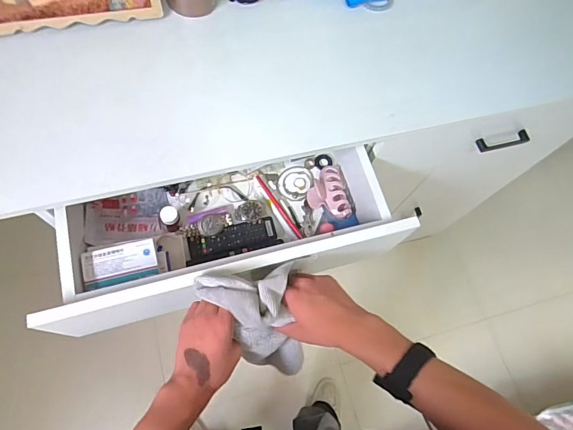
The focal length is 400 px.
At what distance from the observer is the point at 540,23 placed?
782mm

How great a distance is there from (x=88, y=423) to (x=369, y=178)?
1.277 meters

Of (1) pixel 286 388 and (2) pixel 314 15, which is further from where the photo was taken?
(1) pixel 286 388

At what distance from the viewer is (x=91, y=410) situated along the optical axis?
134.8 centimetres

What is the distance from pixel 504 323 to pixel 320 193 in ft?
3.954

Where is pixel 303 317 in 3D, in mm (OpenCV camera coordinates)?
(21, 129, 508)

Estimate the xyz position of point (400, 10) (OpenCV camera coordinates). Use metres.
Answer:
(0.210, -0.377, 0.744)

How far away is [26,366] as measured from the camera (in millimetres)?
1436

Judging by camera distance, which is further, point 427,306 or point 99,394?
point 427,306

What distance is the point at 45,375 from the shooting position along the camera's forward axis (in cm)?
142.5

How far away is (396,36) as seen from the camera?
29.23 inches

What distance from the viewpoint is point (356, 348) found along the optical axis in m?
0.472

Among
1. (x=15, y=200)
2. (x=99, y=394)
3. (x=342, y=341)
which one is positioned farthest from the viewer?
(x=99, y=394)

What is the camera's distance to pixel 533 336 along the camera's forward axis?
1517 millimetres

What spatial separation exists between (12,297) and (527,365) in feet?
6.382

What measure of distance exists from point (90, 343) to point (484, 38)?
58.65 inches

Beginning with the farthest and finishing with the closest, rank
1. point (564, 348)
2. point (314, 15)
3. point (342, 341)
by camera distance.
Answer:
1. point (564, 348)
2. point (314, 15)
3. point (342, 341)

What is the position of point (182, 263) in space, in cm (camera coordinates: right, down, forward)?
(-17.0, 7.8, 65.9)

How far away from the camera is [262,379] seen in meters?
1.421

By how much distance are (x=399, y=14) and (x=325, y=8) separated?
13.8cm

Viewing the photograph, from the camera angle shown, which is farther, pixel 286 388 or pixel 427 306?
pixel 427 306

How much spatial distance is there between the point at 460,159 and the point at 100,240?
1032mm

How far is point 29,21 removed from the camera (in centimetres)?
62.1
